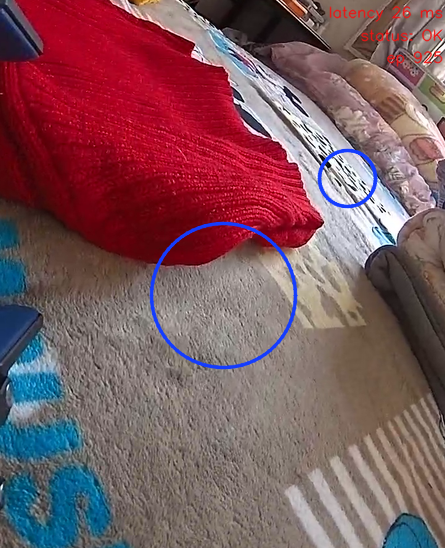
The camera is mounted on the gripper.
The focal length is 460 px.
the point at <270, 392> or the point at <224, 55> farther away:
The point at <224, 55>.
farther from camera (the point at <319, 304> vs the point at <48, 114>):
The point at <319, 304>.
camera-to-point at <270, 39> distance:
211 cm.
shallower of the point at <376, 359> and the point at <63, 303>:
The point at <63, 303>.
